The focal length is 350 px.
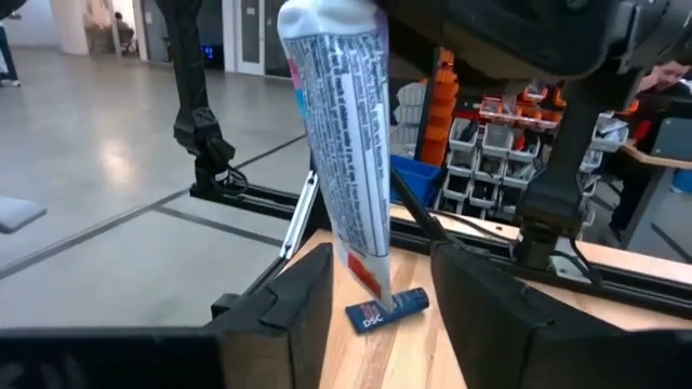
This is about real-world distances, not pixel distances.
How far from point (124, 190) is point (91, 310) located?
1.288 meters

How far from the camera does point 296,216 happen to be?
571 mm

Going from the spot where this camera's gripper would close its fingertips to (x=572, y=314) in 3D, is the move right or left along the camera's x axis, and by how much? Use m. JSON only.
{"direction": "right", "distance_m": 0.030}

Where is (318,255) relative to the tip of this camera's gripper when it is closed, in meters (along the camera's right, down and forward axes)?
(-0.018, -0.003, -0.017)

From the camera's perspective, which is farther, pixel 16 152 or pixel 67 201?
pixel 16 152

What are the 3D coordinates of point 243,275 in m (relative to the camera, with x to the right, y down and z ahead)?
(-0.532, 0.404, 1.804)

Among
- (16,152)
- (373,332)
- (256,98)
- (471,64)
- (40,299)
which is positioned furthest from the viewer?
(256,98)

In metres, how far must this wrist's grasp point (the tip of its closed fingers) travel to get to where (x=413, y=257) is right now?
0.485

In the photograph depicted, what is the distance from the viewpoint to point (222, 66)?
604.6cm

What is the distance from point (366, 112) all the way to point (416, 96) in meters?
2.672

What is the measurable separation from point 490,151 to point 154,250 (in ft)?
6.510

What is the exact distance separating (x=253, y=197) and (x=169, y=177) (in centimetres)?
247.2

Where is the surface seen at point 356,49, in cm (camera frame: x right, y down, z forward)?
(0.2, -3.3, 7.8)

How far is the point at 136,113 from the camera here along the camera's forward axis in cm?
449.2

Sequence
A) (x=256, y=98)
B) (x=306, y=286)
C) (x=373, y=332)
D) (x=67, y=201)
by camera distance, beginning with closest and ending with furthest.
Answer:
(x=306, y=286) → (x=373, y=332) → (x=67, y=201) → (x=256, y=98)

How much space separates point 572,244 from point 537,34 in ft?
1.814

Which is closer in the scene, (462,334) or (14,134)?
(462,334)

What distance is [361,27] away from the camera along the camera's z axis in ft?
0.255

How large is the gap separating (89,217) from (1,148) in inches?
69.65

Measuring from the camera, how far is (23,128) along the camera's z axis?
3.585m

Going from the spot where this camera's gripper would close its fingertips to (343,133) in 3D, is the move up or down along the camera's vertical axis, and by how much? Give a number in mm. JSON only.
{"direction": "up", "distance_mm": 34}

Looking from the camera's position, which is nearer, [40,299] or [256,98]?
[40,299]

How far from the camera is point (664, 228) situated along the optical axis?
8.594 feet

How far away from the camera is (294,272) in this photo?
81 millimetres

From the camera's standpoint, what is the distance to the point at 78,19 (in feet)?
19.591

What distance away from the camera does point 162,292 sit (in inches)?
64.00

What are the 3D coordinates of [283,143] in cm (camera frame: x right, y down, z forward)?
(-66.6, -56.7, 369.8)
